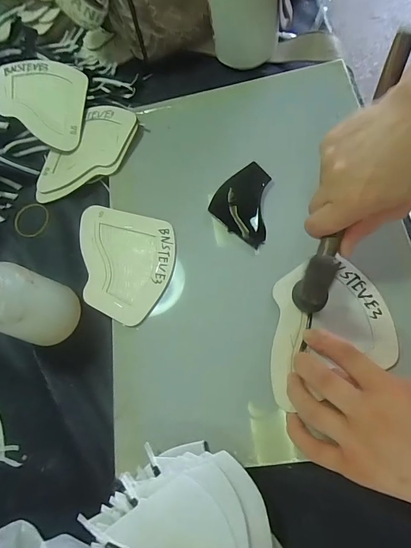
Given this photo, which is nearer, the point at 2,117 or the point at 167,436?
the point at 167,436

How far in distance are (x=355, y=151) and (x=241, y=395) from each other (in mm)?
222

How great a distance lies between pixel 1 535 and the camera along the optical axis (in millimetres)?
287

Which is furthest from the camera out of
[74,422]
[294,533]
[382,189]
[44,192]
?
[44,192]

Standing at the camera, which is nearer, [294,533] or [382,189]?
[382,189]

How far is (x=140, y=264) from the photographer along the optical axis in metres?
0.348

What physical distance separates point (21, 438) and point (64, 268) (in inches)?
6.89

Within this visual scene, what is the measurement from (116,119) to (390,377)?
391 millimetres

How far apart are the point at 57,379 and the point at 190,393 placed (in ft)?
0.452

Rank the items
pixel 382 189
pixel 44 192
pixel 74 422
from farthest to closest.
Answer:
pixel 44 192, pixel 74 422, pixel 382 189

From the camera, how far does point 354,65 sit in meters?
1.345

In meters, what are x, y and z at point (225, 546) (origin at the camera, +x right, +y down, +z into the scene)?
(0.014, 0.186, 0.232)

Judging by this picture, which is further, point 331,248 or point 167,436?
point 167,436

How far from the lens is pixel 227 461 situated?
0.869ft

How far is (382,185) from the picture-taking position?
23.3 cm

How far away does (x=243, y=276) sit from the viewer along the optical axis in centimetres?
33.5

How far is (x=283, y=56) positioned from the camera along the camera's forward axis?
1.424ft

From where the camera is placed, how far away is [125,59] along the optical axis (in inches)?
19.28

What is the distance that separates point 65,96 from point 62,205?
0.144 metres

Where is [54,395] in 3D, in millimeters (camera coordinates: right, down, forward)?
(-149, 120, 337)

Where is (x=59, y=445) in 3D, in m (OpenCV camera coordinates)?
(-0.137, 0.161, 0.320)

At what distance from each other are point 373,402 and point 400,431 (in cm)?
2.2

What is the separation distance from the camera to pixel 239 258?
336mm
